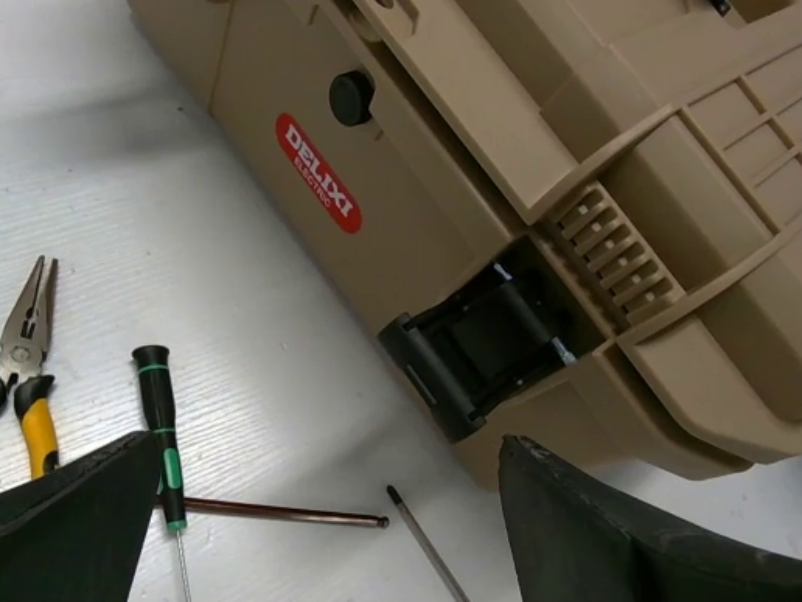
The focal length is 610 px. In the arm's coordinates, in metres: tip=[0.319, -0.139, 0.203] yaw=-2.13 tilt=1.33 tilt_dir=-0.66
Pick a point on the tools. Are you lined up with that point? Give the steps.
Tools: pixel (24, 341)
Going straight down, the gripper lands at: (205, 555)
Gap right in the picture ~ -0.103 m
Gap up in the picture ~ 0.097 m
Picture right, in the arm's axes = (cos(yaw), sin(yaw)) = (cos(-2.13), sin(-2.13)) = (-0.531, -0.848)
Picture up, in the arm's axes = (-sin(yaw), cos(yaw)) = (0.848, -0.531)
Move = gap right * picture right + gap up * picture up = -0.103 * (-0.531, -0.848) + 0.097 * (0.848, -0.531) = (0.137, 0.036) m
Target = tip + move = (0.319, -0.139) + (0.137, 0.036) = (0.456, -0.103) m
Length of the move = sqrt(0.137**2 + 0.036**2) = 0.142 m
Lined up (within 0.02 m)? 0.142 >= 0.02, so no
